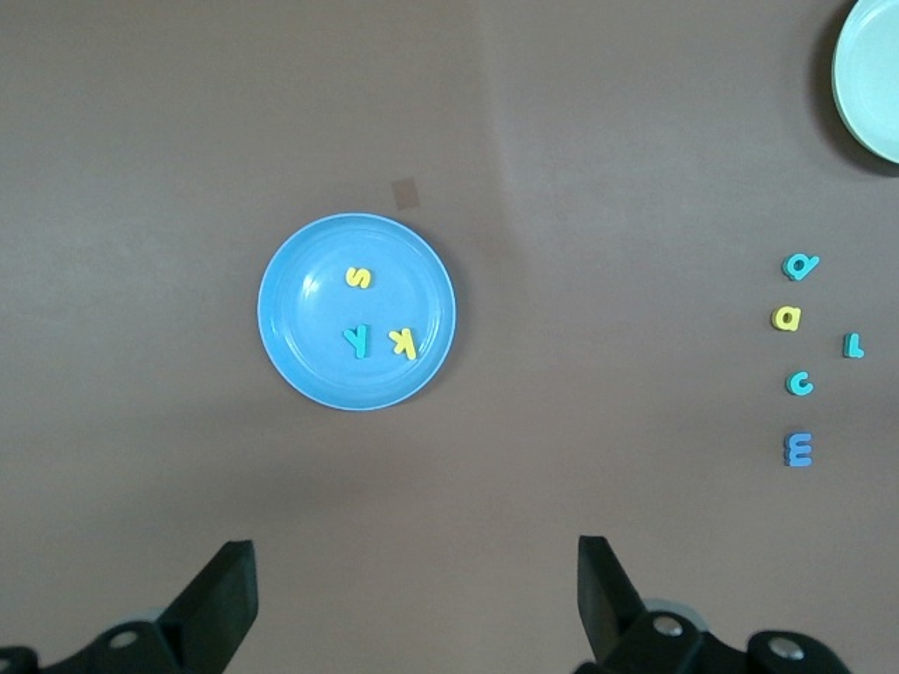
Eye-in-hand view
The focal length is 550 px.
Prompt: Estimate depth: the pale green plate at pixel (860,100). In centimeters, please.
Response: 53.3

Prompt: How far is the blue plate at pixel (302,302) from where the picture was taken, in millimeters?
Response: 560

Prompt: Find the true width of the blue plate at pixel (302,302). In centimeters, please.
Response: 20.0

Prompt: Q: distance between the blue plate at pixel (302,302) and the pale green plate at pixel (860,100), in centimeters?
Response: 59.1

